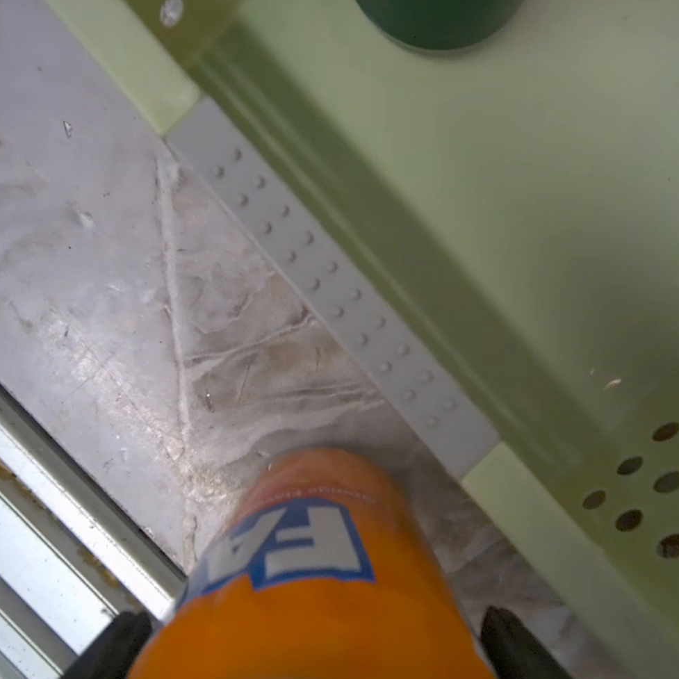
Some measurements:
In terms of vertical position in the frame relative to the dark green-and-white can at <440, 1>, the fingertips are further down.
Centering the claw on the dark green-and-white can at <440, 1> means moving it 3.4 cm to the right and 11.6 cm up.
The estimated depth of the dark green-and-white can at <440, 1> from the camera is 13.6 cm.
